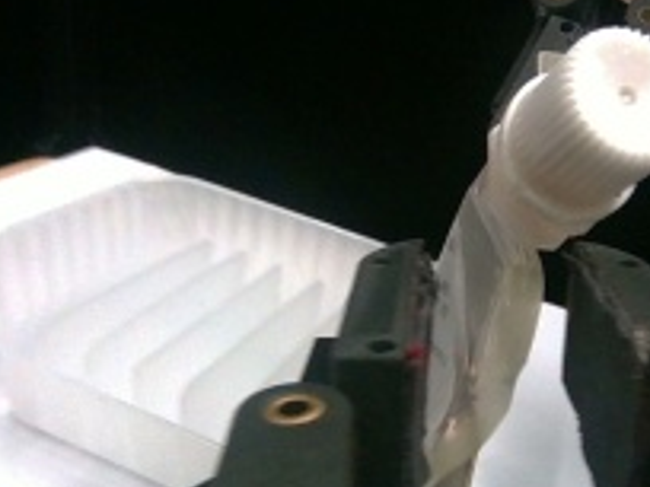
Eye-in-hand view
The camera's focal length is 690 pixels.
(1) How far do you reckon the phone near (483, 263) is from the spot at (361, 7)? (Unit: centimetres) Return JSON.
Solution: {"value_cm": null}
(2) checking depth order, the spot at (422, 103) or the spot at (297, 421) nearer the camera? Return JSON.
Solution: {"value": "spot at (297, 421)"}
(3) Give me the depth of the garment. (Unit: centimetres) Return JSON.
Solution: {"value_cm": null}
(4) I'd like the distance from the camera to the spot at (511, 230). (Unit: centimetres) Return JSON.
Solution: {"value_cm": 9.8}
